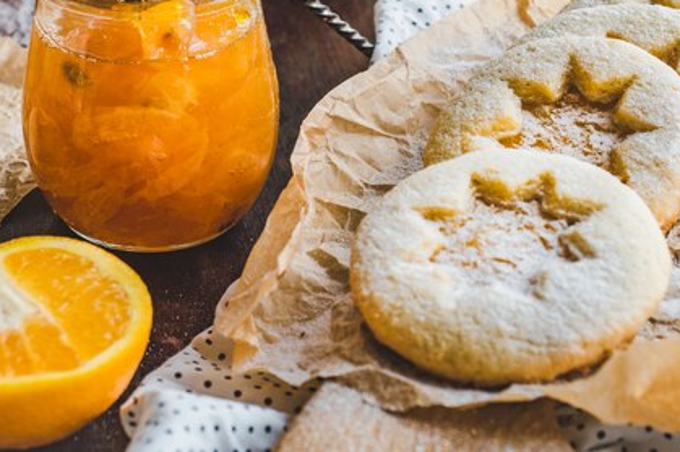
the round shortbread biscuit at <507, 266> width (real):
7.5 cm
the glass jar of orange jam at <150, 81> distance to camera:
49.4 cm
